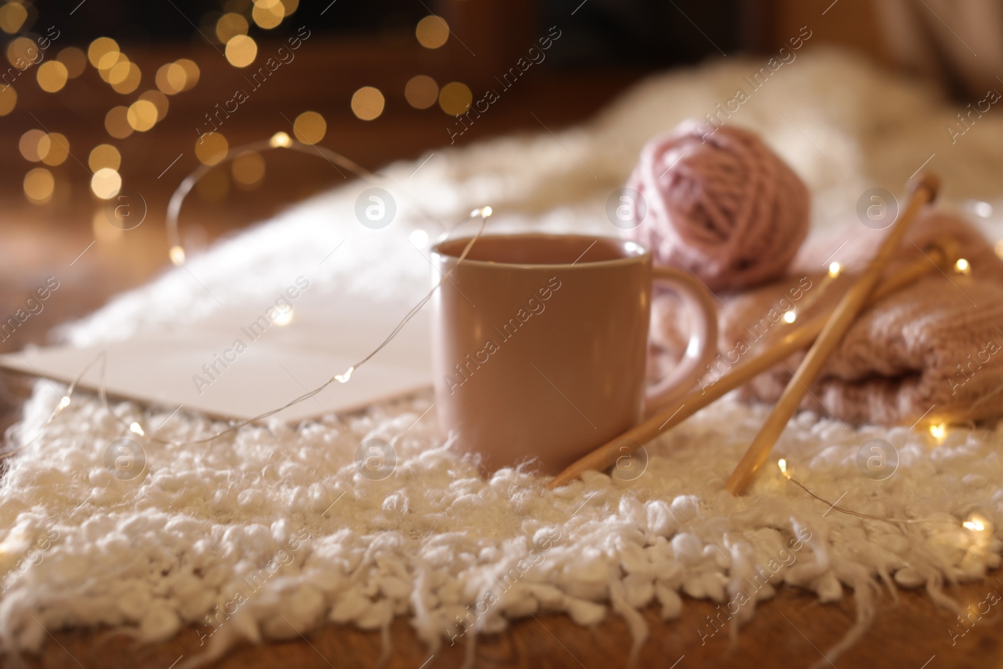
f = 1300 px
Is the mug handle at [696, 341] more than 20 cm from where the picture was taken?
Yes
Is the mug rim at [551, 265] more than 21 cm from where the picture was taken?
Yes
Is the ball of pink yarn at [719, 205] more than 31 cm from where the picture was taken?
Yes
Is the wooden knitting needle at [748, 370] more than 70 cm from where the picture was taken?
No
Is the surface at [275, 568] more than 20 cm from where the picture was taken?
Yes
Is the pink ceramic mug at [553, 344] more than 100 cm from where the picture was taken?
No
